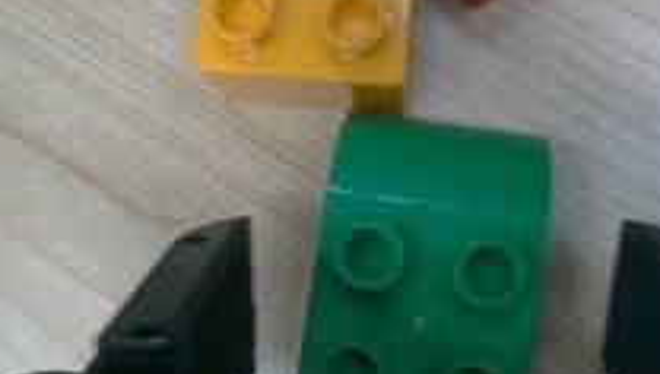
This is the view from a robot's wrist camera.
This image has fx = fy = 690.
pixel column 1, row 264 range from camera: 12 cm.
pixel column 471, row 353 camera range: 9 cm.
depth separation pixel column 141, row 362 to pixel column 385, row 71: 3 cm.
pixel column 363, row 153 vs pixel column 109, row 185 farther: Pixel column 109, row 185.
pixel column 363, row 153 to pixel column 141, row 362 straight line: 5 cm.
